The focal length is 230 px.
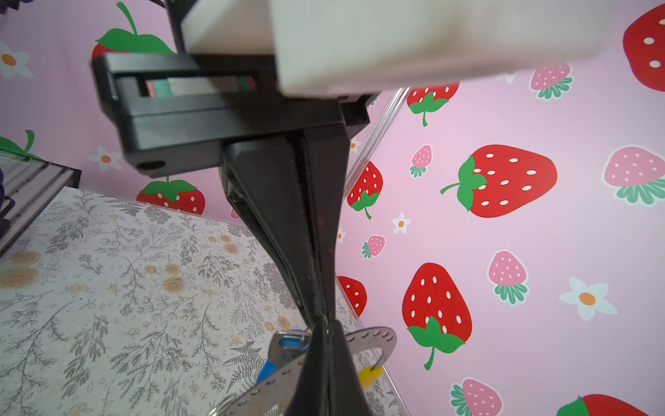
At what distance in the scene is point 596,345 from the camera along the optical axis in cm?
37.1

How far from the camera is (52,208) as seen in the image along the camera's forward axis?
1.505 ft

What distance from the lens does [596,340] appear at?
372 millimetres

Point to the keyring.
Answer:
[376,338]

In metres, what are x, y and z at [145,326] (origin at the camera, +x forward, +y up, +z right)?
(0.384, -0.191, -0.303)

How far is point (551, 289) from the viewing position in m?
0.426

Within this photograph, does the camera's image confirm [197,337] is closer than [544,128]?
Yes

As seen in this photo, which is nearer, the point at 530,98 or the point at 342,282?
the point at 530,98

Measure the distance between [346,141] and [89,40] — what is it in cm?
68.9

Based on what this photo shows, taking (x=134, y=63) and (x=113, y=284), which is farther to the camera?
(x=113, y=284)

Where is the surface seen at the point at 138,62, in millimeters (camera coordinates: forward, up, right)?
(65, 37, -53)

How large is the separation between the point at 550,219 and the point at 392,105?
543 millimetres

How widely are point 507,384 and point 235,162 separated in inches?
24.12

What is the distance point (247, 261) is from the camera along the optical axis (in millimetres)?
638

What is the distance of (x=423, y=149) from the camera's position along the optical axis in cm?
71.0

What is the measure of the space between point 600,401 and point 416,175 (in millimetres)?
525

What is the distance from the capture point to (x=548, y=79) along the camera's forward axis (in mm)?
512

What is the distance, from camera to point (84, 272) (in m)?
0.400
